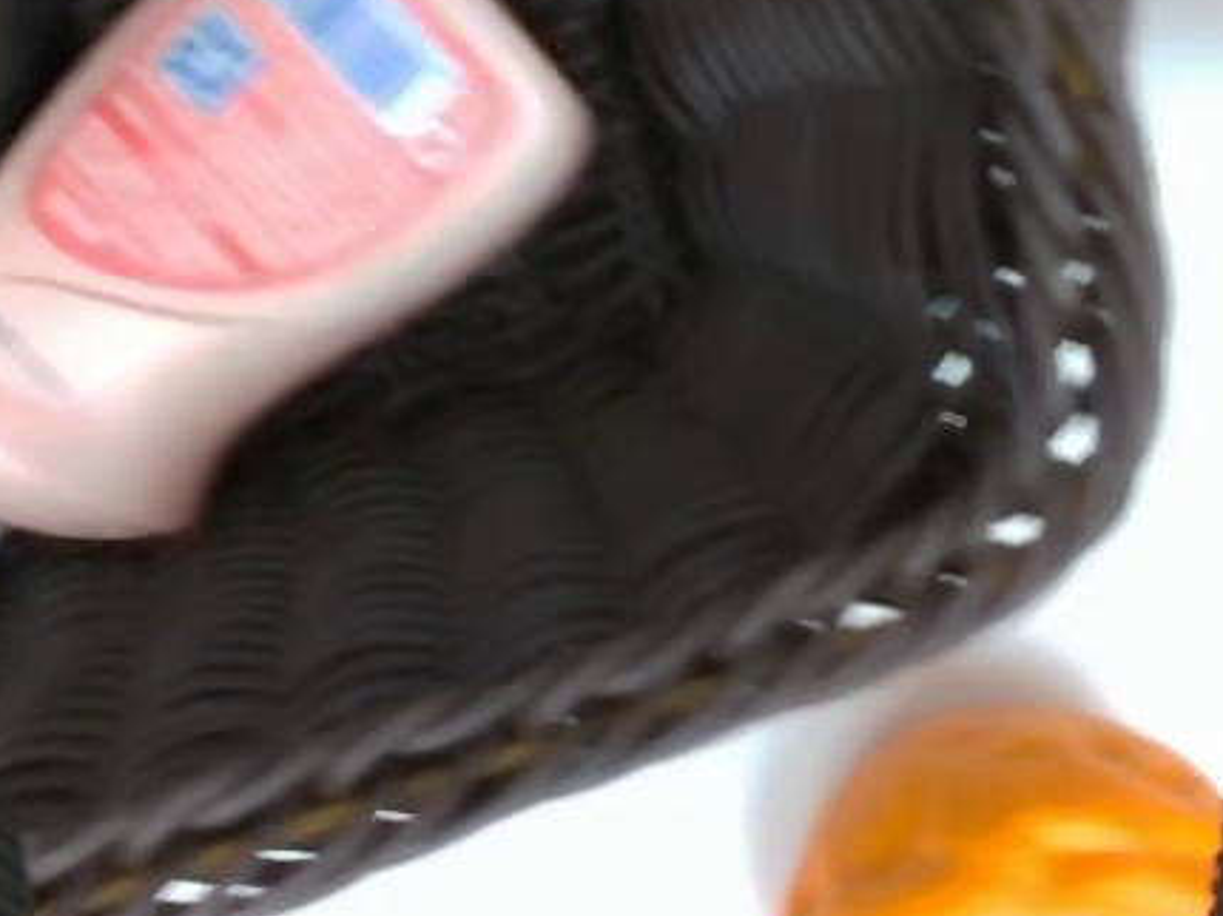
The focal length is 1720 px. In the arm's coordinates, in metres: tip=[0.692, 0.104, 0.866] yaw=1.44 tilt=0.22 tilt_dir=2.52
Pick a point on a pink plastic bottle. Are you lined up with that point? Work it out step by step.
Pink plastic bottle: pixel (189, 214)
Where the gripper would land: (539, 578)
Offset right in the picture ≈ -0.039 m
Offset up in the picture ≈ 0.036 m
Picture right, in the arm's axes = (cos(yaw), sin(yaw)) = (cos(1.44), sin(1.44)) = (0.130, 0.991)
Picture up, in the arm's axes = (-sin(yaw), cos(yaw)) = (-0.991, 0.130)
Move = offset right · picture right + offset up · picture up = -0.039 · (0.130, 0.991) + 0.036 · (-0.991, 0.130) = (-0.041, -0.034) m
Goal = tip + move = (0.692, 0.104) + (-0.041, -0.034) = (0.651, 0.070) m
Length of the move = √((-0.041)² + (-0.034)²) = 0.053 m
Lined up (within 0.02 m)? 0.053 ≥ 0.02, so no
